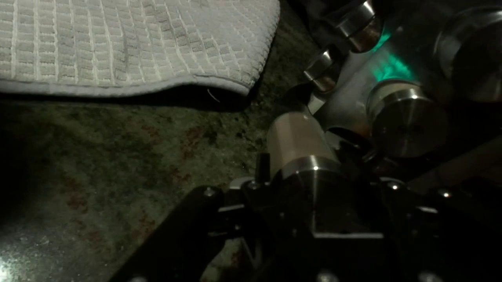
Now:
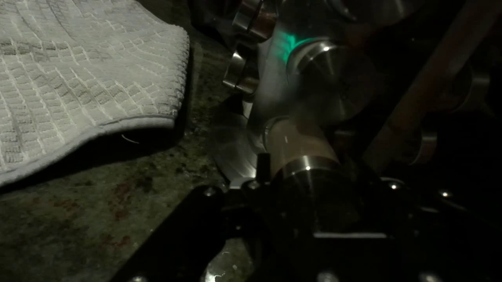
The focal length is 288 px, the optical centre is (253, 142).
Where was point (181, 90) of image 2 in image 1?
[263, 64]
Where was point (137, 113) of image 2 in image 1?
[225, 75]
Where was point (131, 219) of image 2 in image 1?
[194, 161]
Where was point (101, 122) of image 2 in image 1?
[195, 72]
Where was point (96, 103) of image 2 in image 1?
[190, 49]
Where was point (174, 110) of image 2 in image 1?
[252, 81]
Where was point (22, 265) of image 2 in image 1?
[113, 166]
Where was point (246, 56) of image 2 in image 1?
[334, 58]
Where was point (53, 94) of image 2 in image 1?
[156, 27]
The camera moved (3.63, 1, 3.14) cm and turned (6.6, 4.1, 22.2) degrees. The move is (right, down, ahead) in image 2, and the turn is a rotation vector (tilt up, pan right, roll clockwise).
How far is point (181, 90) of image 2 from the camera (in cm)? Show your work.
In image 1: (263, 64)
Lens distortion: small
With the camera's turn undone = (263, 64) rotated by (-6.6, -4.1, -22.2) degrees = (220, 104)
Parallax in x = 220 - 181 = 39 px
Pixels from centre = 220 - 253 = -33 px
Depth = (focal length × move right - pixels from centre × move ahead) / parallax = (288 × 3.63 - (-33) × 3.14) / 39 = (1045.44 - (-103.62)) / 39 = 1149.06 / 39 = 29.5 cm
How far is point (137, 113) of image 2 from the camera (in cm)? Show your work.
In image 1: (225, 75)
Lens distortion: small
With the camera's turn undone = (225, 75) rotated by (-6.6, -4.1, -22.2) degrees = (188, 127)
Parallax in x = 188 - 137 = 51 px
Pixels from centre = 188 - 253 = -65 px
Depth = (focal length × move right - pixels from centre × move ahead) / parallax = (288 × 3.63 - (-65) × 3.14) / 51 = (1045.44 - (-204.1)) / 51 = 1249.54 / 51 = 24.5 cm
